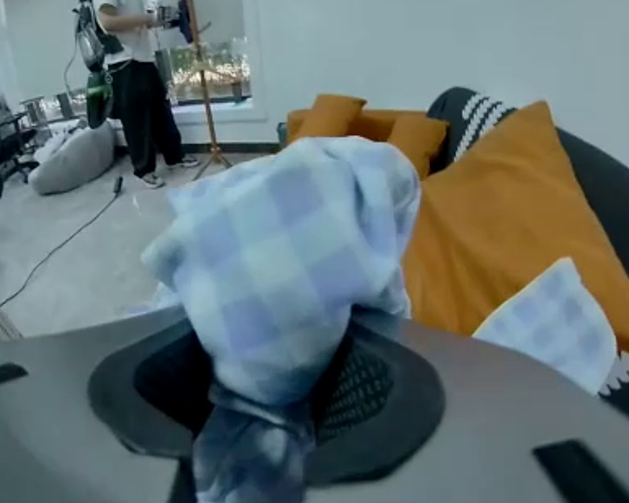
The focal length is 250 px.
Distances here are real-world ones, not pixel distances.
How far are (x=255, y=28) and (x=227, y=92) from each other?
61.5 cm

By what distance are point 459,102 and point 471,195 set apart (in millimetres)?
555

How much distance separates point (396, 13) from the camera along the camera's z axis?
1043 millimetres

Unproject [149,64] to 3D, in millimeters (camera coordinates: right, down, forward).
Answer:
(-1002, -1100, 1001)

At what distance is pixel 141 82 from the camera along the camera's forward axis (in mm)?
1018

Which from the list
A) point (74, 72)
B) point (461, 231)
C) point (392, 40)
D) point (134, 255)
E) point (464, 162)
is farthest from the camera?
point (74, 72)

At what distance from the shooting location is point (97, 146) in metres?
1.36

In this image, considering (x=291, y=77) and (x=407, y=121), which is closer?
(x=407, y=121)

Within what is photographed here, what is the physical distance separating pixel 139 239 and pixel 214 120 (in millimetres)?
1147

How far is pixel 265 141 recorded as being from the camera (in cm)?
174.4

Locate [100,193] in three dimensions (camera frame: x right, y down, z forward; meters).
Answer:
(-1.515, -0.323, 1.338)

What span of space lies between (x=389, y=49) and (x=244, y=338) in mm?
1768

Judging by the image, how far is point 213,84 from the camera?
1583mm

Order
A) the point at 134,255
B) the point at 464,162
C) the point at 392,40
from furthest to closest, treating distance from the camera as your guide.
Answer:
1. the point at 392,40
2. the point at 134,255
3. the point at 464,162

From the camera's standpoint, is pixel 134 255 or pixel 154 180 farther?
pixel 154 180

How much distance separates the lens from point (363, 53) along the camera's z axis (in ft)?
4.07

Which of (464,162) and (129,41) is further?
(129,41)

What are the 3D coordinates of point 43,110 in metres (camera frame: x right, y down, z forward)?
(-3.338, -1.495, 1.589)

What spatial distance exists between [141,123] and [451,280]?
1740 mm

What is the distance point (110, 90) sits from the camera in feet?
3.18

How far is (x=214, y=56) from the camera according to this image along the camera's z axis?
4.623 ft

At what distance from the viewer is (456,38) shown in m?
1.11

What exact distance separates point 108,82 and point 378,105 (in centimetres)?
179.1
